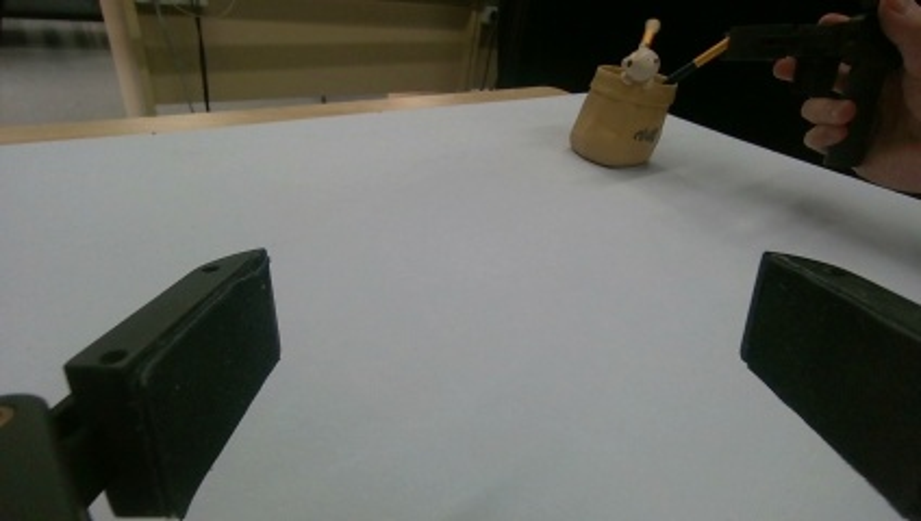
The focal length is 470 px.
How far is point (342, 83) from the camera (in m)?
1.70
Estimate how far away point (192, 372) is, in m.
0.07
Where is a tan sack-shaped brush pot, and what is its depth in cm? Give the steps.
Location: (615, 135)
Opposite edges: (603, 163), (636, 85)
Apparent span = sqrt((636 - 603)^2 + (163 - 85)^2) = 85 px
Physical span ≈ 7.0 cm
Distance = focal length * physical span / apparent span = 470 * 7.0 / 85 = 38.7 cm
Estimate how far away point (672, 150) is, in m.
0.50
